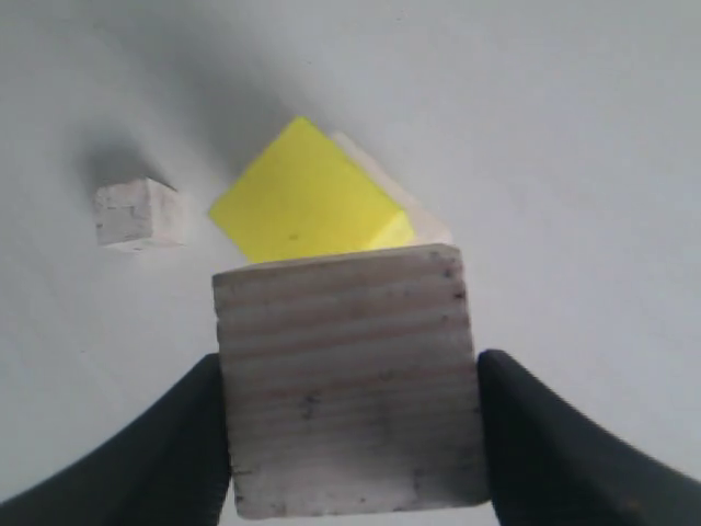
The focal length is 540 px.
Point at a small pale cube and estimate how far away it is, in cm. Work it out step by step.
Location: (139, 213)
Endpoints: (134, 180), (144, 249)
Size in pixels = sqrt((144 - 134)**2 + (249 - 180)**2) = 70 px
Actual size ~ 4.7 cm
Distance = focal length * actual size / size in pixels = 540 * 4.7 / 70 = 36.3 cm
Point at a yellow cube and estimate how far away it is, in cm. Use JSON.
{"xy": [302, 202], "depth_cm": 22.3}
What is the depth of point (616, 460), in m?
0.07
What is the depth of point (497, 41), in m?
0.36
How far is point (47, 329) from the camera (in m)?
0.40
